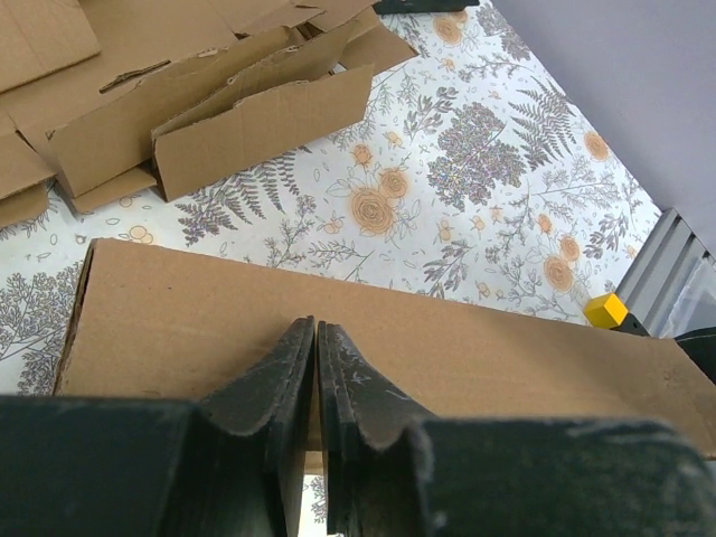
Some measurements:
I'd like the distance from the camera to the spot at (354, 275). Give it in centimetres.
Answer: The distance from the camera to the spot at (354, 275) is 39.5 centimetres.
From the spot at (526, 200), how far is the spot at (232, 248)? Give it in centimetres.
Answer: The 3D distance between the spot at (526, 200) and the spot at (232, 248) comes to 32.9 centimetres.
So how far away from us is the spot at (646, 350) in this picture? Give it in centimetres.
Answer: The z-distance from the camera to the spot at (646, 350) is 23.4 centimetres.
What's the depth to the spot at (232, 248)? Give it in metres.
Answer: The spot at (232, 248) has a depth from the camera of 0.352 metres.
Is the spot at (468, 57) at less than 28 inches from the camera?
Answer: yep
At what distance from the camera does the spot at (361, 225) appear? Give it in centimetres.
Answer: The spot at (361, 225) lies at roughly 41.6 centimetres from the camera.
